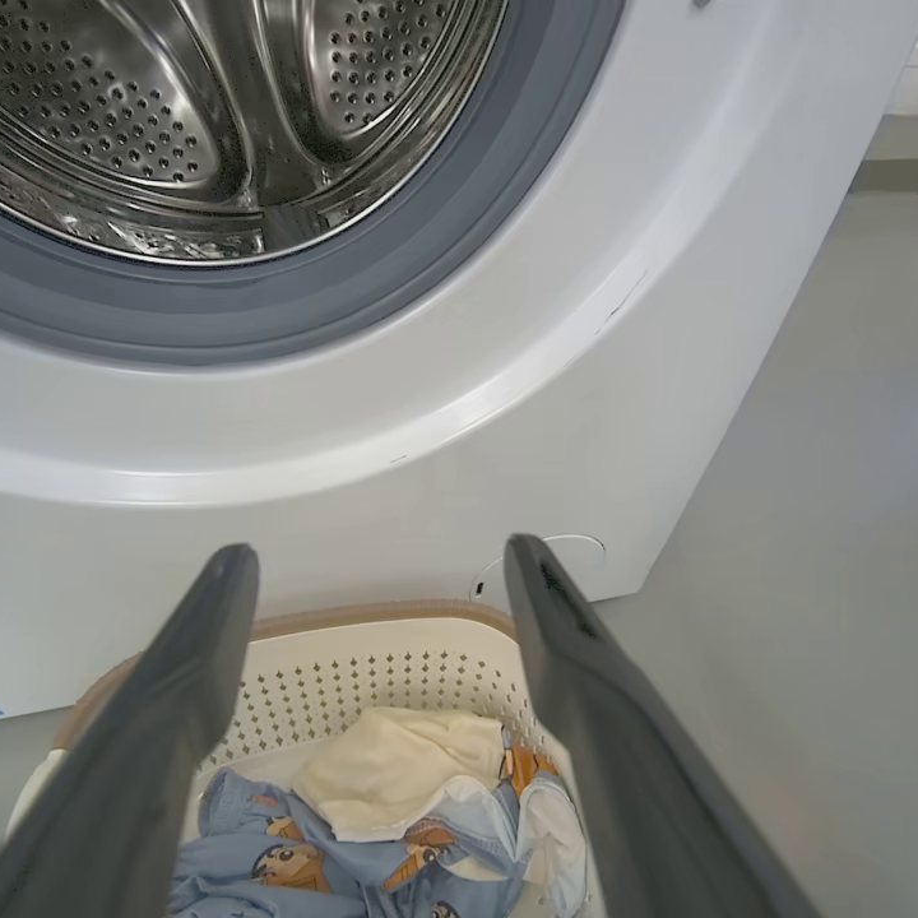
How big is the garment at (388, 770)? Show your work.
Real span ≈ 12.1 cm
Edges: (315, 809), (488, 719)
Span in the image = √((488 - 315)² + (809 - 719)²) = 195 px
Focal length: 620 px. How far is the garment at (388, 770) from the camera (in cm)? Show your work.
Distance = focal length · real span / span in the image = 620 · 12.1 / 195 = 38.5 cm
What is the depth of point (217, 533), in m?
0.339
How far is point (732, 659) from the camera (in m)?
0.482
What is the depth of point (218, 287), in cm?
28.6
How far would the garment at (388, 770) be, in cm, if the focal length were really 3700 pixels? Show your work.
Distance = focal length · real span / span in the image = 3700 · 12.1 / 195 = 229.6 cm
